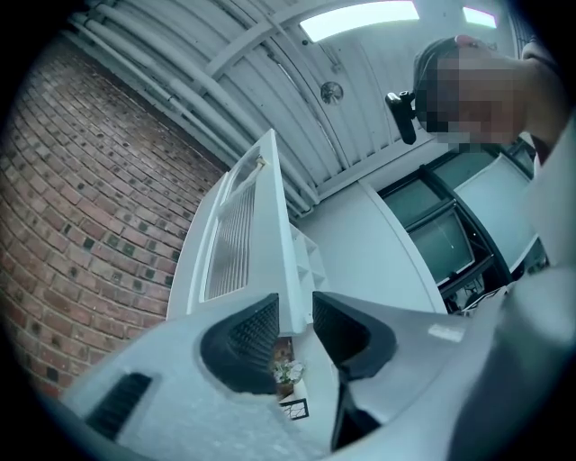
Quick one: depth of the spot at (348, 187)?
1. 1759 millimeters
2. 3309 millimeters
1
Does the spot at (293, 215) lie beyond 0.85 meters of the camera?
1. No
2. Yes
2
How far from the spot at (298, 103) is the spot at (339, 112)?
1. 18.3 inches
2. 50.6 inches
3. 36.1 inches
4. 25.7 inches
1
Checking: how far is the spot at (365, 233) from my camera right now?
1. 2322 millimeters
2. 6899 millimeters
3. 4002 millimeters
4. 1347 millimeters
4
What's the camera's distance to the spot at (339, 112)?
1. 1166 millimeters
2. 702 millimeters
1
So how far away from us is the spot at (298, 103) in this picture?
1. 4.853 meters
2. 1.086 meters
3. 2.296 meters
2
